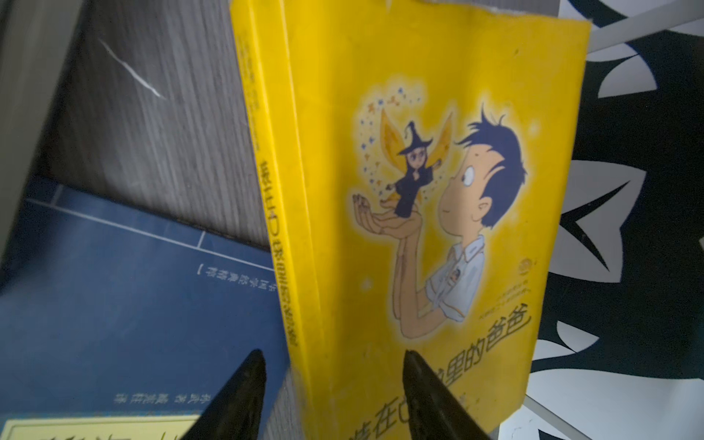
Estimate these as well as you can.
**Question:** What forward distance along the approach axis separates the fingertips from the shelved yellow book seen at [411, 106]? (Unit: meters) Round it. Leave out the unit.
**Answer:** 0.04

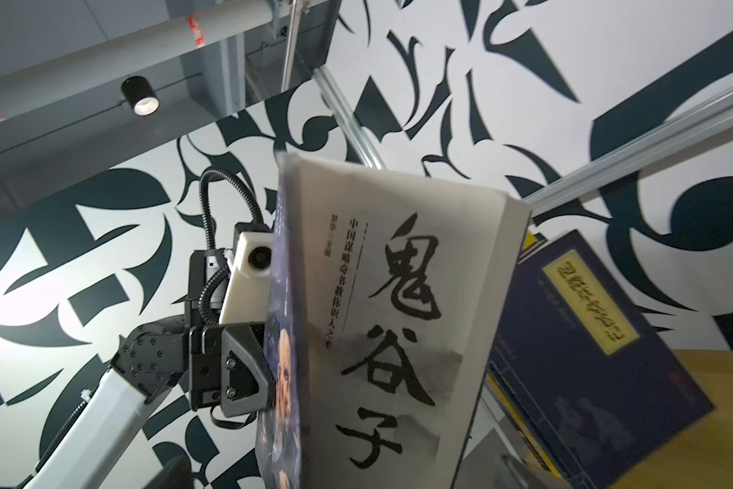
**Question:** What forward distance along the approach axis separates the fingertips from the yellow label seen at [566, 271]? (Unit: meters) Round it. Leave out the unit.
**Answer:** 0.24

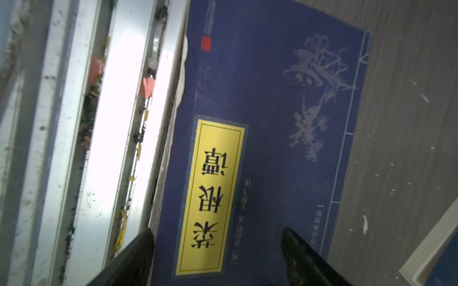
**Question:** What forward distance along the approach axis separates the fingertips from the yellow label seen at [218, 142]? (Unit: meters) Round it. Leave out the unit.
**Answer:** 0.03

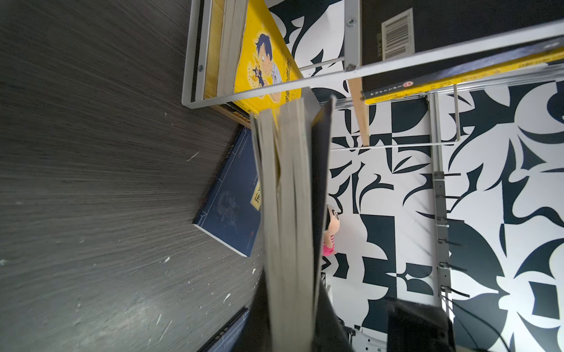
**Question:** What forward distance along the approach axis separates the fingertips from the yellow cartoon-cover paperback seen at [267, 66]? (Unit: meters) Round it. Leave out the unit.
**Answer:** 0.26

